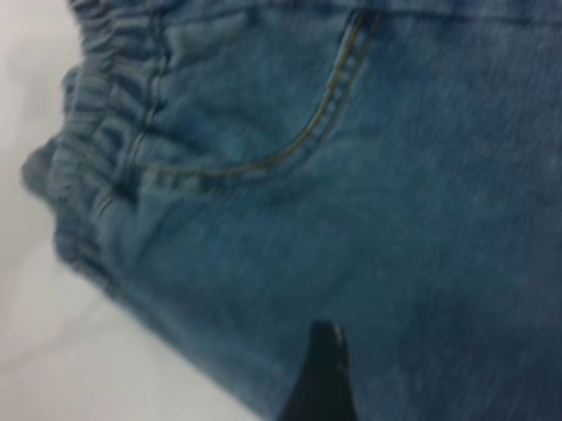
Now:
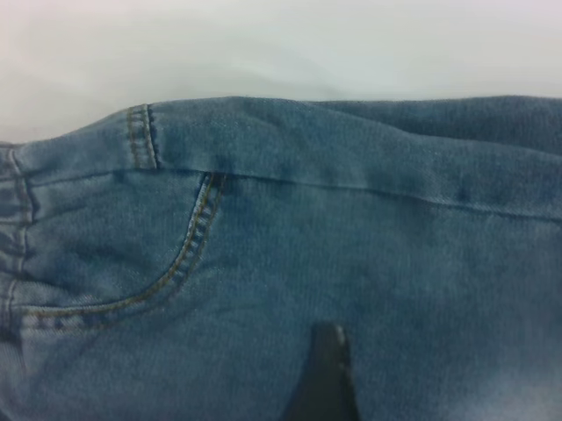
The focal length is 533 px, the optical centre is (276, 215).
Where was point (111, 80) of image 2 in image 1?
out of view
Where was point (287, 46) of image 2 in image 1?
out of view
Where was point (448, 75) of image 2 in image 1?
out of view
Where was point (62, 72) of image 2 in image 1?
out of view
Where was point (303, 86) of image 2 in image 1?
out of view
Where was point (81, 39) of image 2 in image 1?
out of view
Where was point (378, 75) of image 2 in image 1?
out of view
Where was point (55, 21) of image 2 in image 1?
out of view
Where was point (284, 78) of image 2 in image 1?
out of view
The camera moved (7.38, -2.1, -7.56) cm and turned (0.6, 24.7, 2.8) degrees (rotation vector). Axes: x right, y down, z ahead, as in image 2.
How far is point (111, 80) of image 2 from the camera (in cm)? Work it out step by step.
Match in image 1: out of view, so can't triangulate
Estimated depth ≈ 27.6 cm
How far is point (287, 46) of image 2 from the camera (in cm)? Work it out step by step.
Match in image 1: out of view, so can't triangulate
Estimated depth ≈ 26.5 cm
